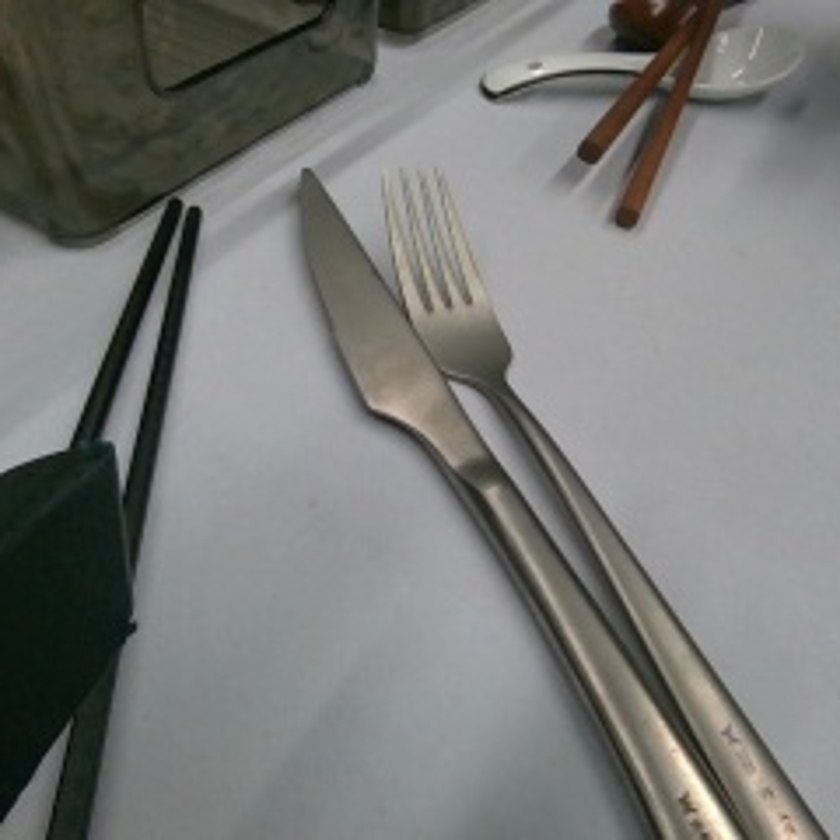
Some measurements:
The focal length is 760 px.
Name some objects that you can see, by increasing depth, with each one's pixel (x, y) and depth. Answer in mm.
1. black chopstick: [64, 799]; 121 mm
2. black chopstick: [99, 400]; 173 mm
3. silver table knife: [393, 376]; 185 mm
4. silver fork: [446, 295]; 203 mm
5. brown wooden chopstick: [631, 204]; 243 mm
6. brown wooden chopstick: [607, 131]; 258 mm
7. white ceramic spoon: [736, 64]; 316 mm

